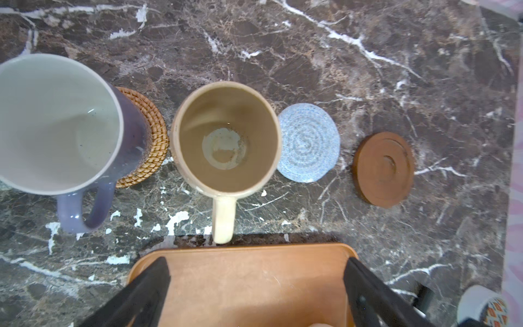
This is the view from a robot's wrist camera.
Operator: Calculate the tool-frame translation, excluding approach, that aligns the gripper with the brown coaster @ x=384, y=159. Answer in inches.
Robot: Right by 8.1 inches, down by 1.4 inches
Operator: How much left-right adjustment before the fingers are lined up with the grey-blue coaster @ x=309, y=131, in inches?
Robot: Right by 3.2 inches
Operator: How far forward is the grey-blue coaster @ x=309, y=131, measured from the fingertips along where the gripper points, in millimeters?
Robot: About 188 millimeters
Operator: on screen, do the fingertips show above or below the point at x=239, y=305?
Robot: Above
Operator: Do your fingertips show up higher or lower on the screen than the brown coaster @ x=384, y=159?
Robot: Lower
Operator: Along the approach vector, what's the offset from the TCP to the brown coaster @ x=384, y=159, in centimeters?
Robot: About 19.5 centimeters
